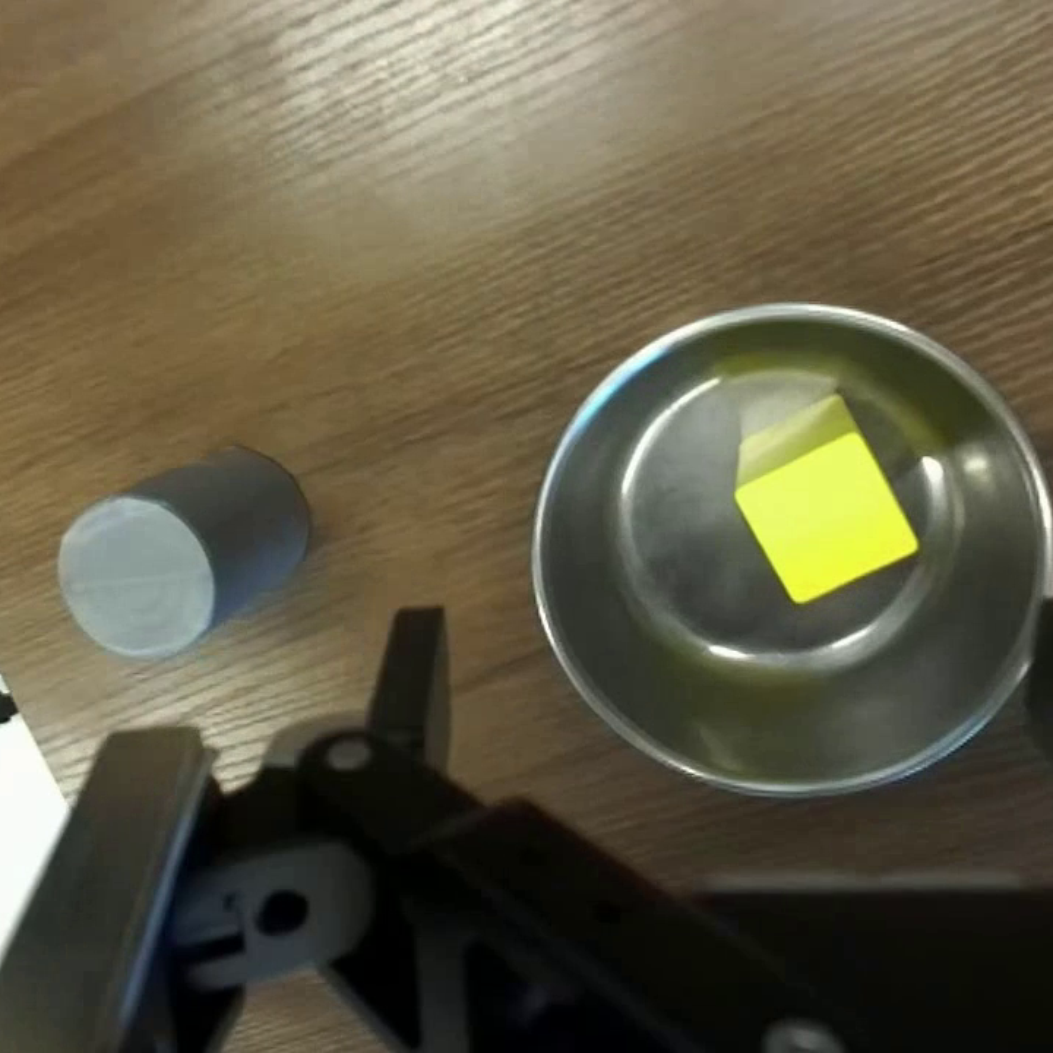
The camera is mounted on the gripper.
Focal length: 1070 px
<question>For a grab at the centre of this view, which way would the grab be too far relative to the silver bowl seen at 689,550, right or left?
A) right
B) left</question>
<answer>B</answer>
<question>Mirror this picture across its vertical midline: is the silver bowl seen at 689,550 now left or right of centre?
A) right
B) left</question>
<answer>B</answer>
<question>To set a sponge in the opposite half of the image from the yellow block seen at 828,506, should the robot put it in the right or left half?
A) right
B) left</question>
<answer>B</answer>
